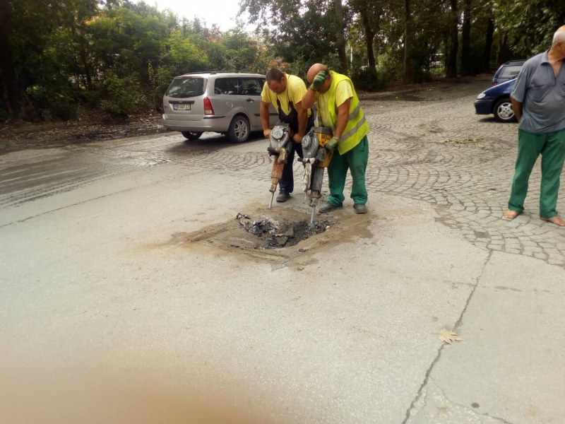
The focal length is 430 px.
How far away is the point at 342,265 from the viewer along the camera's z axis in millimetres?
3922

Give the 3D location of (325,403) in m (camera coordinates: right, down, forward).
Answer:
(0.24, 1.07, 2.41)

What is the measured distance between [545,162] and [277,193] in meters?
3.37

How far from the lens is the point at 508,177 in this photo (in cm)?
625

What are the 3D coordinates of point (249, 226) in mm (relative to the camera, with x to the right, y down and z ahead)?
(-381, 168, 4992)

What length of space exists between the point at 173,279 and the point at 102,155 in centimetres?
691

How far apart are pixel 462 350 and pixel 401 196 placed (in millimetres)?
3287

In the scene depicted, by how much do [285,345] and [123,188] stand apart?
494cm

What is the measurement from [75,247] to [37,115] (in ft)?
38.6

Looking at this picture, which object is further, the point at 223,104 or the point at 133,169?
the point at 223,104

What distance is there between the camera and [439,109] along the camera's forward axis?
14.6m

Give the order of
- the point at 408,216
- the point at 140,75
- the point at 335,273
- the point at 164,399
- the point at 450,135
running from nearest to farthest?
the point at 164,399 < the point at 335,273 < the point at 408,216 < the point at 450,135 < the point at 140,75

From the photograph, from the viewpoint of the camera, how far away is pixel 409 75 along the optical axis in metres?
26.2

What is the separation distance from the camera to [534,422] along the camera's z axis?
2.19 m

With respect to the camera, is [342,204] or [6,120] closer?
[342,204]

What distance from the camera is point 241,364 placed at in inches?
108

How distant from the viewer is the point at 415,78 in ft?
88.7

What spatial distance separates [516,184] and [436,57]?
27.3 m

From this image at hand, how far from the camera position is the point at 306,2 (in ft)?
72.4

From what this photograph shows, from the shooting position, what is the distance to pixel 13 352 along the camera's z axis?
9.70 feet

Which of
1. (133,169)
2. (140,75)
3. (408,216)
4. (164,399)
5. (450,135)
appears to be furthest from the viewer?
(140,75)

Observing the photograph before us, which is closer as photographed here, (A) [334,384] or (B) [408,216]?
(A) [334,384]

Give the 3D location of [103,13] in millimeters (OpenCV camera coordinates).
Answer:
(-6560, -7285, 15758)
